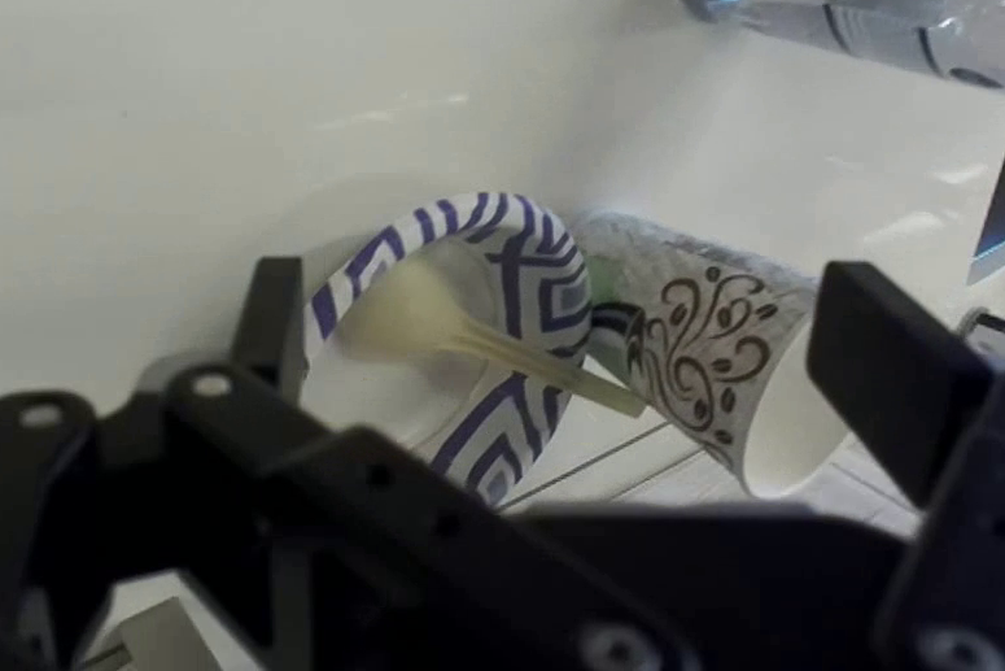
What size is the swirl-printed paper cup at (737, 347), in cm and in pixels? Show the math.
Physical size: about 12.5 cm
Endpoints: (589, 218), (842, 439)
Apparent size = sqrt((842 - 589)^2 + (439 - 218)^2) = 336 px
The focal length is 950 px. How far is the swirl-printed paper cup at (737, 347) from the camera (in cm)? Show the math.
Depth = focal length * physical size / apparent size = 950 * 12.5 / 336 = 35.3 cm
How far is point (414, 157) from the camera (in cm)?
34.2
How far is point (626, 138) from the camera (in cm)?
40.9
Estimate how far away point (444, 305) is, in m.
0.349
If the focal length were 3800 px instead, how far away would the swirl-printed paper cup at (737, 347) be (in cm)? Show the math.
Depth = focal length * physical size / apparent size = 3800 * 12.5 / 336 = 141.4 cm
